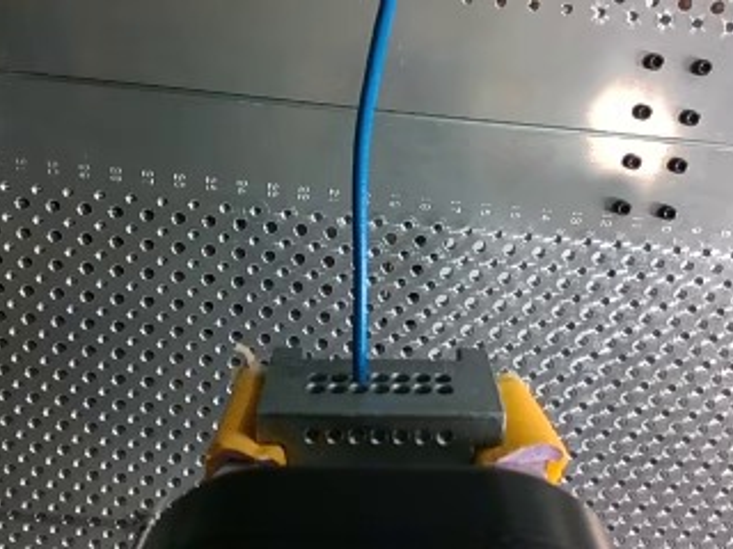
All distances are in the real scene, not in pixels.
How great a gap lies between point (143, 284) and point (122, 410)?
98 millimetres

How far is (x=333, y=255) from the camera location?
46.0 cm

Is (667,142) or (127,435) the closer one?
(667,142)

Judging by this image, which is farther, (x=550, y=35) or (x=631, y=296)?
(x=631, y=296)

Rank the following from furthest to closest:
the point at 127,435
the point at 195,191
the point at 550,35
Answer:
the point at 127,435, the point at 195,191, the point at 550,35

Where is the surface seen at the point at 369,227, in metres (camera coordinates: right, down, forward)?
(0.002, -0.031, 0.454)

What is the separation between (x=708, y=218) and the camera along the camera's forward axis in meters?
0.453

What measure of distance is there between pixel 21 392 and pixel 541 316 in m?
0.368

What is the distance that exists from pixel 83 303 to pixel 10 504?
0.575ft

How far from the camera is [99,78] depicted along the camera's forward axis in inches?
16.86

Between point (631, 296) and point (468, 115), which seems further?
point (631, 296)

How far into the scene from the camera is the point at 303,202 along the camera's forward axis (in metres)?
0.450

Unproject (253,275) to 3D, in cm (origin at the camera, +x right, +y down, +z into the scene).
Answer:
(-7.6, 0.1, 46.4)

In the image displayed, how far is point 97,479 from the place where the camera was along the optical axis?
1.675 ft

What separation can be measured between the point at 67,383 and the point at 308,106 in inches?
10.10

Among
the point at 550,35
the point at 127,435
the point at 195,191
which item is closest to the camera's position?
the point at 550,35

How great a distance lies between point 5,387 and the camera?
0.487m

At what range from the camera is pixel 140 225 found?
454 mm

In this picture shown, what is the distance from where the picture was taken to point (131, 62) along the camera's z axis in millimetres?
426

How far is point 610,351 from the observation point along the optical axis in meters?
0.480

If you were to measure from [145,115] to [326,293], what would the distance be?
161 millimetres

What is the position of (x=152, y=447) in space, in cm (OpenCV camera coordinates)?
(-15.6, 12.6, 50.1)

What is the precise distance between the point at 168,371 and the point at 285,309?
95 millimetres
